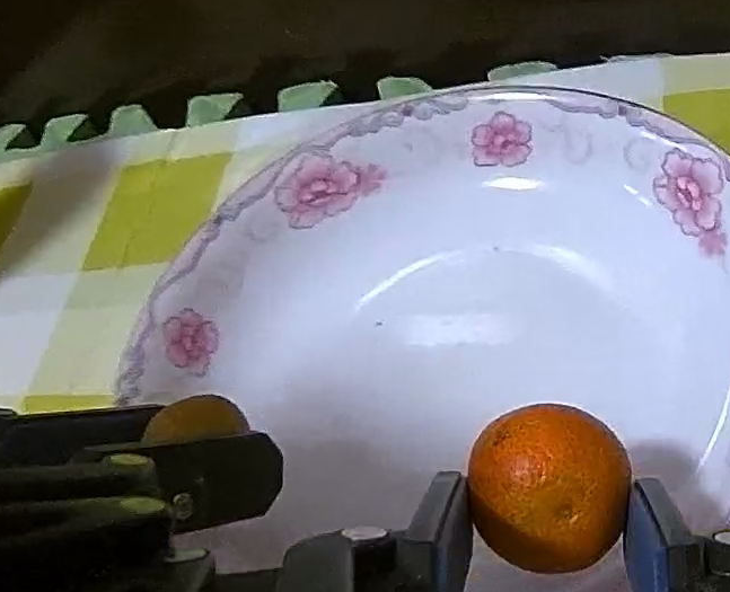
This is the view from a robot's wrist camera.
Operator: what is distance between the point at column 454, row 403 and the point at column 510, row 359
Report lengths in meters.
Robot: approximately 0.020 m
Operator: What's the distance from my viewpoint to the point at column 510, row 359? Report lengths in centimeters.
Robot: approximately 22.8 cm
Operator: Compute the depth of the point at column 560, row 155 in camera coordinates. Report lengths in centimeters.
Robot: approximately 25.2 cm
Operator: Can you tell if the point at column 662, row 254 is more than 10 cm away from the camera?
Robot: yep
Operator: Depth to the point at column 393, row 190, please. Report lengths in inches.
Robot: approximately 10.7 in
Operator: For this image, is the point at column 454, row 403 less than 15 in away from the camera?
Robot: yep
